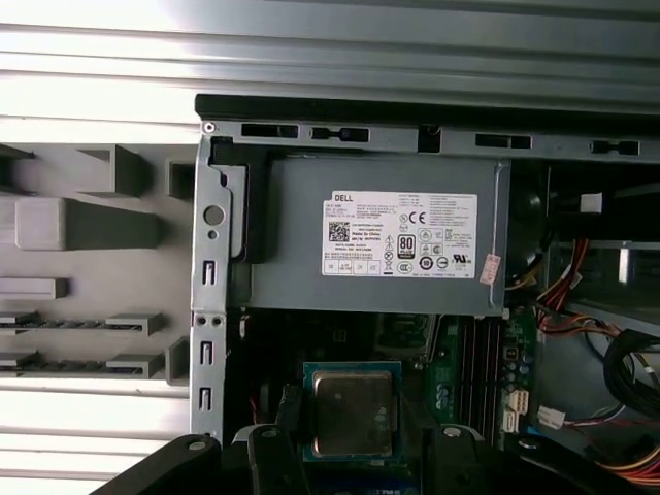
Q1. what depth is the spot at (291, 194) at
Give it in inches. Digits only.
A1. 8.0

Q2. Between the spot at (386, 432) and the spot at (332, 473), which is further from where the shot was taken?
A2. spot at (332, 473)

Q3. what depth is the spot at (381, 162) at
Give it in inches. Digits only.
A3. 8.0

Q4. Please report the distance between the lens and the spot at (342, 15). Give it in inches. Digits only.
A4. 14.0

Q5. How far into the scene is the spot at (579, 345), counting from the camera in inches? Digits only.
A5. 14.5

Q6. I'd like the distance from the camera to the spot at (537, 182). Give it in inches. Digits only.
A6. 14.0

Q7. What distance is there between the spot at (386, 432) and the spot at (537, 182) in inches? Digits only.
A7. 11.4

